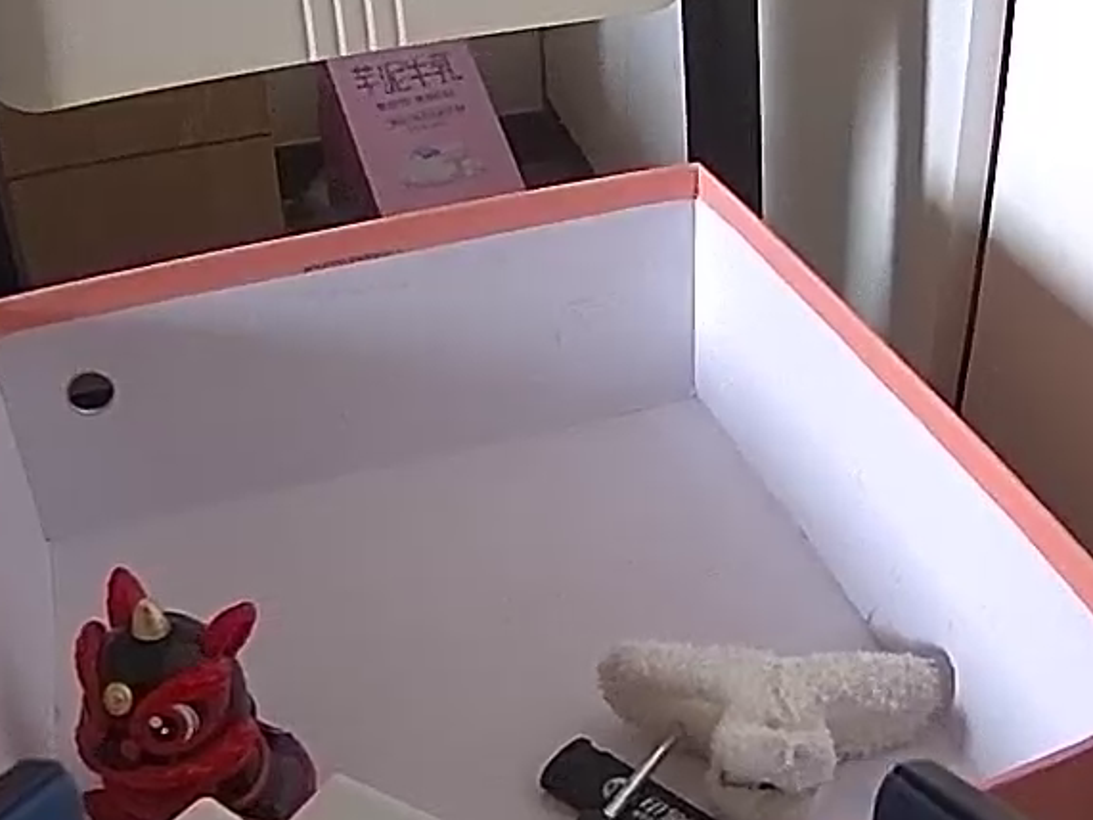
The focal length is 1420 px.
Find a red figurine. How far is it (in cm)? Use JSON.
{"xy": [163, 715], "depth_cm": 40.0}
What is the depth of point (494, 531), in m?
0.572
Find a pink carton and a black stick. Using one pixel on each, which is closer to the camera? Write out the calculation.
Pink carton: at (422, 121), depth ≈ 145.2 cm
Black stick: at (661, 811), depth ≈ 43.2 cm
Depths: 43.2 < 145.2
Closer: black stick
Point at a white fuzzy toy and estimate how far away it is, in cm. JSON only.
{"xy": [776, 696], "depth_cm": 43.4}
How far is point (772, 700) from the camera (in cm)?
43.4
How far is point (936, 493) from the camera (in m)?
0.434
